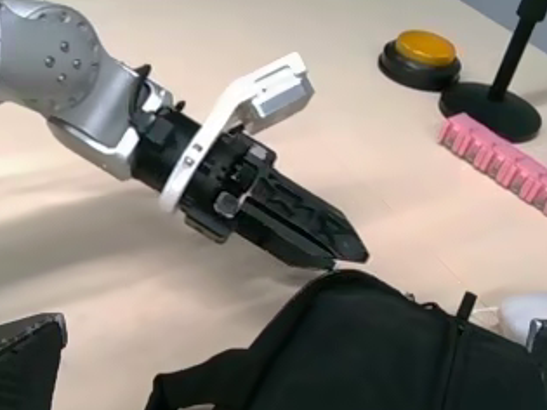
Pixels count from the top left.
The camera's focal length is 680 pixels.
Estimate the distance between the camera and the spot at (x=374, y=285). 0.399 m
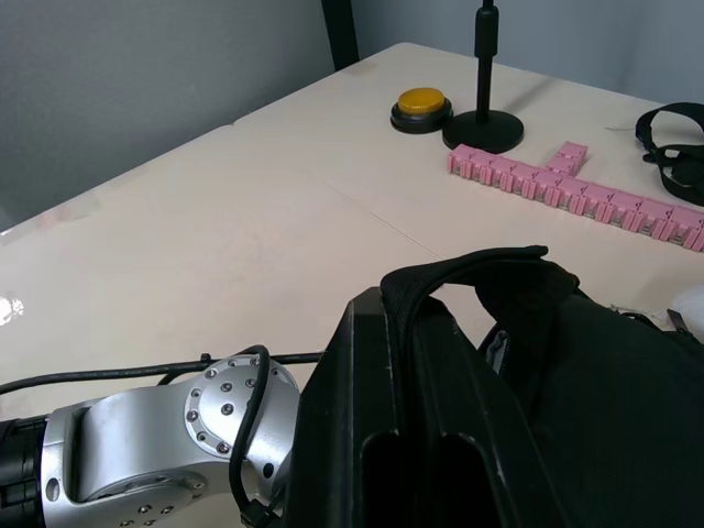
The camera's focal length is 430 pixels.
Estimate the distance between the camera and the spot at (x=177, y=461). 0.184 m
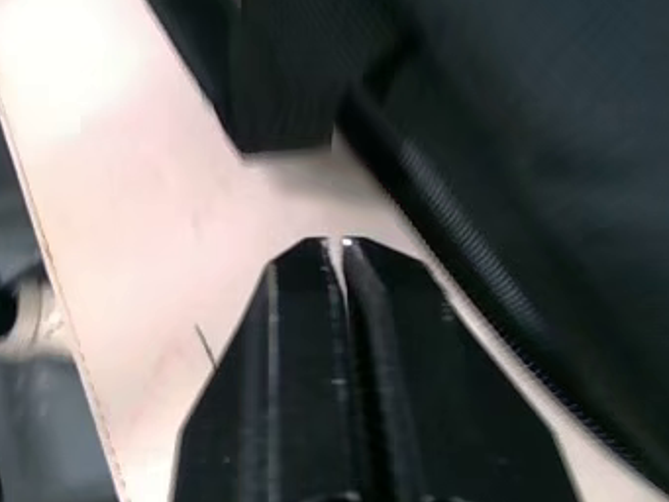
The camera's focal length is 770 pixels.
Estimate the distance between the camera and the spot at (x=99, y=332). 0.201 m
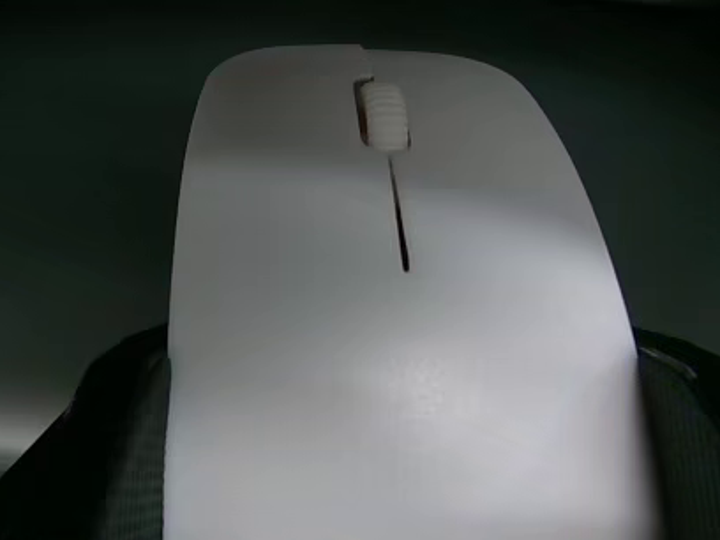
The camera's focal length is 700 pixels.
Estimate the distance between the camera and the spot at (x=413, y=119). 0.103 m
